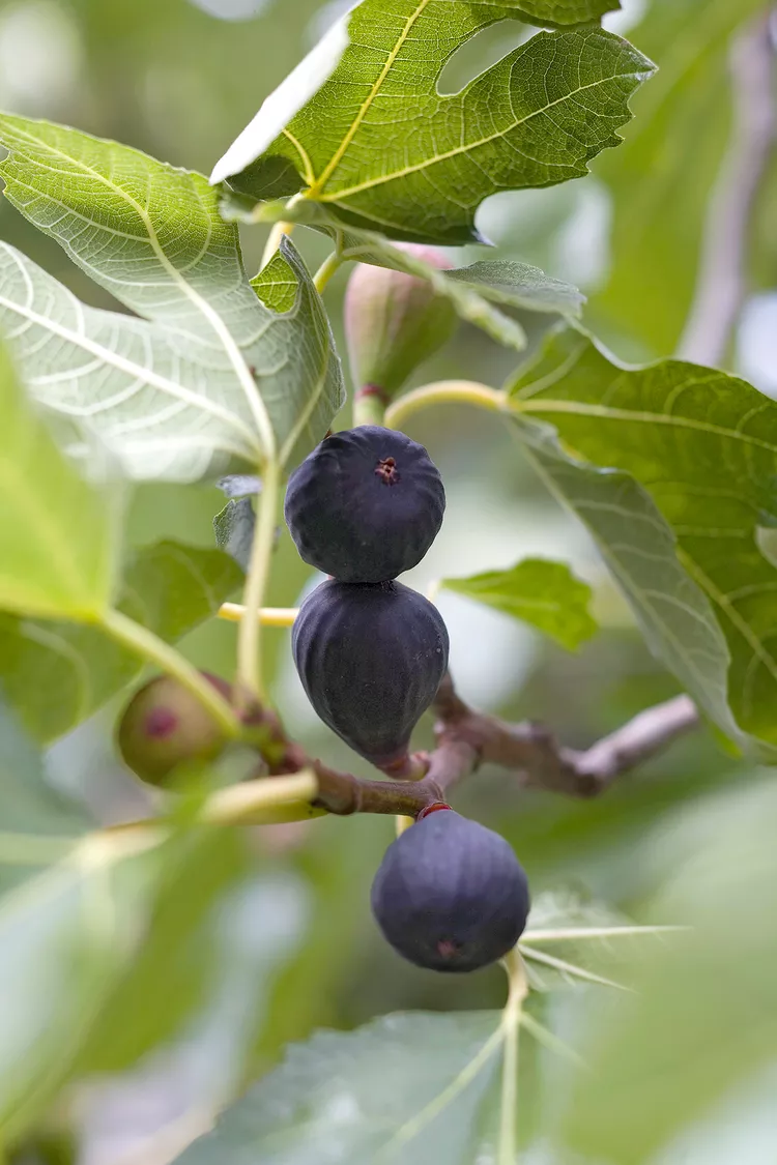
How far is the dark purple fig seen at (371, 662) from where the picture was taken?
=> ~427 mm.
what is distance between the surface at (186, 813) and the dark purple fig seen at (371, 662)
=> ~88 mm.
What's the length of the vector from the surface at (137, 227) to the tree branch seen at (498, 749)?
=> ~199 mm.
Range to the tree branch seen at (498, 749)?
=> ~541 mm.
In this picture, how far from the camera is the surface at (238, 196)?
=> ~436 mm.
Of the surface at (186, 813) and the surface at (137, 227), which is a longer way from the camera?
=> The surface at (137, 227).
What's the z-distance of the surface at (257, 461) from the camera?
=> ~420 mm.
